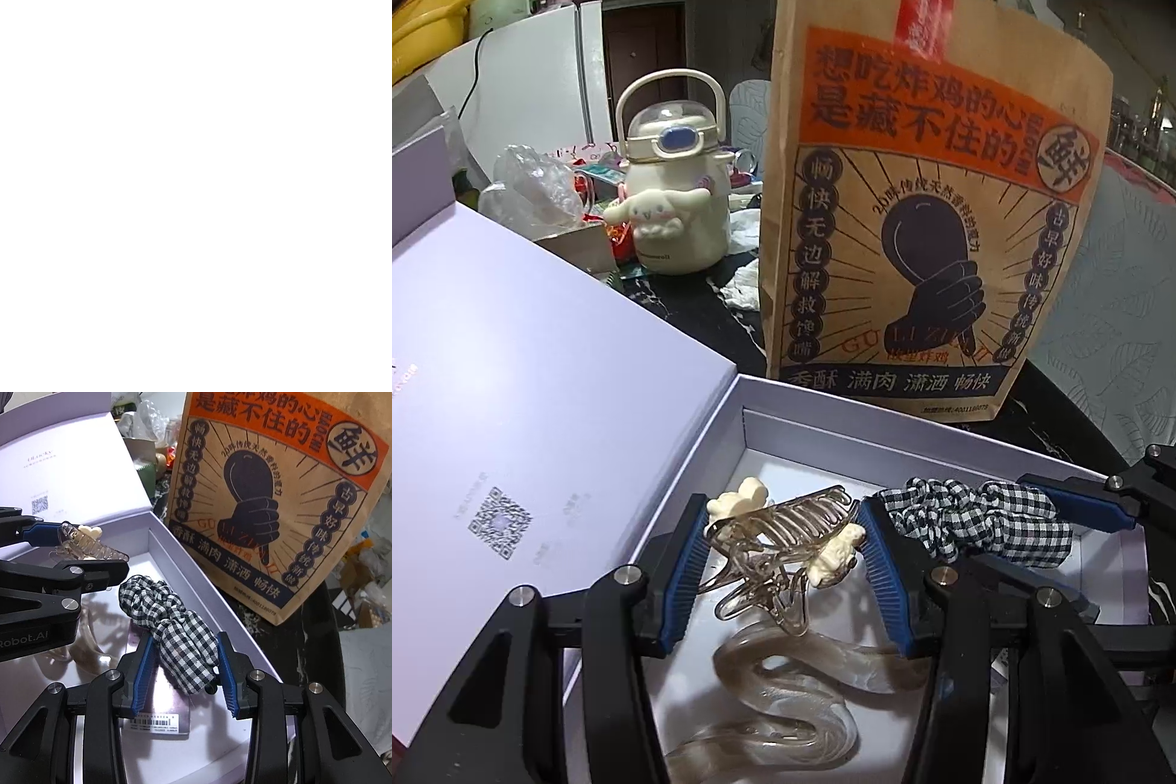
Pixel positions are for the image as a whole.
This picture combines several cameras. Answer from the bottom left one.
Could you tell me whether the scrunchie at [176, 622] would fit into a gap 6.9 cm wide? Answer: Yes.
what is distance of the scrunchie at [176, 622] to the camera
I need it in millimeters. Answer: 112 mm, roughly.
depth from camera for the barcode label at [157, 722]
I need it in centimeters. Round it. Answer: Roughly 11 cm.
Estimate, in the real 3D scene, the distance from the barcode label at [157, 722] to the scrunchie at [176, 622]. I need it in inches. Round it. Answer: Somewhere around 3 in.
